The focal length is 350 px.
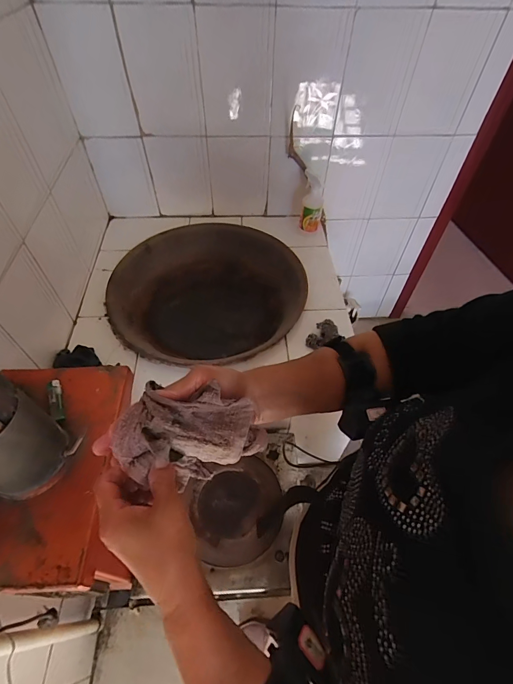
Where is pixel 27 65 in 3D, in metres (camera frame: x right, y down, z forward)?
(-0.573, -0.693, 0.864)

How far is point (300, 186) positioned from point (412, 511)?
1.182 m

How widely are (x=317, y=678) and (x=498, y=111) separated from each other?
1600 millimetres

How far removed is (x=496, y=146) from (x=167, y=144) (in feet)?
4.007

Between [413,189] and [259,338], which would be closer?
[259,338]

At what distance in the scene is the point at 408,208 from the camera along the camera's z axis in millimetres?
1346

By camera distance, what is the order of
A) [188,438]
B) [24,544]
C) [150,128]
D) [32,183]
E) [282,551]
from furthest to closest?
1. [150,128]
2. [32,183]
3. [282,551]
4. [24,544]
5. [188,438]

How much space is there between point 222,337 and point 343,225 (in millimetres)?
683

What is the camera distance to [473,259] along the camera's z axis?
5.631 ft

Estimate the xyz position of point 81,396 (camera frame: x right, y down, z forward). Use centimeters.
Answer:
(-30.7, 9.6, 60.6)

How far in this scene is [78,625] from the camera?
2.776 feet

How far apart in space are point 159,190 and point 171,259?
26.2 centimetres

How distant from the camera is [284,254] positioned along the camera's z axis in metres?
1.138

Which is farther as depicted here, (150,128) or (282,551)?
(150,128)

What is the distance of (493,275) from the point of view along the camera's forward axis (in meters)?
1.773

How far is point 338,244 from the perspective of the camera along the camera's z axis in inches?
56.42

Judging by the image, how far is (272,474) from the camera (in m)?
0.874

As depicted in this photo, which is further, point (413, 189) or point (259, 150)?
point (413, 189)

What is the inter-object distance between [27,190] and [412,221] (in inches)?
51.96

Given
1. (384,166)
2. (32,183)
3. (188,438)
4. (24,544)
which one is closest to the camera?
(188,438)

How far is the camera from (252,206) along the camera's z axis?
128.6cm

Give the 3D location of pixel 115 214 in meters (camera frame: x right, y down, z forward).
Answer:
(-0.514, -0.466, 1.260)

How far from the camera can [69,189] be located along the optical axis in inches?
42.78
